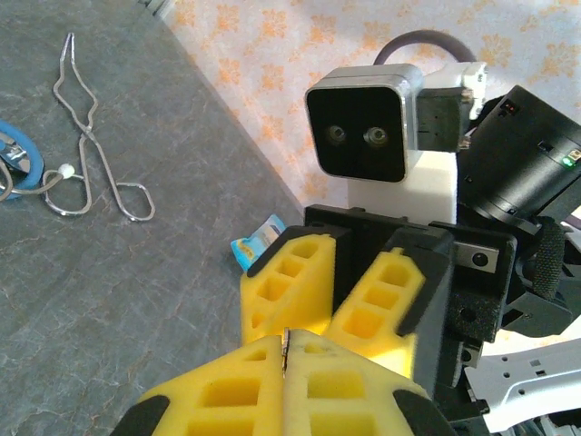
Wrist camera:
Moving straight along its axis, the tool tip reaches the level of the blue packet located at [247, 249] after 312 mm.
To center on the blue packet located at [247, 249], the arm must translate left.
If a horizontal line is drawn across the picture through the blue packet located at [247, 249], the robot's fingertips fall below it.
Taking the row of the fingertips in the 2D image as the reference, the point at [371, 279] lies above it.
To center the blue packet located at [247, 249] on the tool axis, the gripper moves 54 mm left and 155 mm down.
